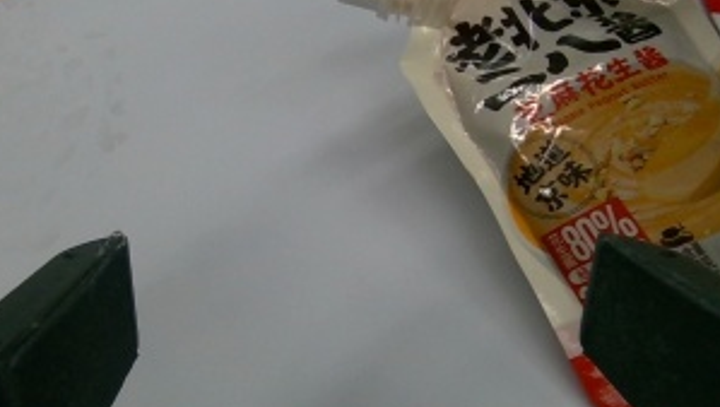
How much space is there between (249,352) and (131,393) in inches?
1.53

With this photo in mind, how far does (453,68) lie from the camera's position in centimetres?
18.5

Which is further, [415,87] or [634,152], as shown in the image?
[415,87]

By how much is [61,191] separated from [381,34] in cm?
16.3

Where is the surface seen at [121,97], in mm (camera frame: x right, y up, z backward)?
(-115, 51, -243)

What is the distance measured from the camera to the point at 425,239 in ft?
0.603

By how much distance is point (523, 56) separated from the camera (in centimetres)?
18.0

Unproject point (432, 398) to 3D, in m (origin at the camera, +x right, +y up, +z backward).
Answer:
(0.020, -0.056, -0.150)

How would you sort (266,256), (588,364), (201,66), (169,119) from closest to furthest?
(588,364)
(266,256)
(169,119)
(201,66)

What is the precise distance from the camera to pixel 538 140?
0.171m

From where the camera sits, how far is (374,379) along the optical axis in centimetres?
15.4

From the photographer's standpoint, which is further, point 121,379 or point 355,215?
point 355,215

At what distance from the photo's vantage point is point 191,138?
0.729ft

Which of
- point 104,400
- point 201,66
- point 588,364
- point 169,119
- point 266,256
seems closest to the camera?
point 104,400

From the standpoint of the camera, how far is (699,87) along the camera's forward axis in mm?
169

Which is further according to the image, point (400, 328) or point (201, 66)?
point (201, 66)

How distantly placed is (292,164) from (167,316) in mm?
76

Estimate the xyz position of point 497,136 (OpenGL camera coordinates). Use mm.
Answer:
(44, 22, -176)

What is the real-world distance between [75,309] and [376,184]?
14.0 cm

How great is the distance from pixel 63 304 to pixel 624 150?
15.8 cm

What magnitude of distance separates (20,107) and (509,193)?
0.754 ft

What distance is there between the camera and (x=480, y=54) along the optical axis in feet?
0.602

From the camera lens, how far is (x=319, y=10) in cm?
27.4
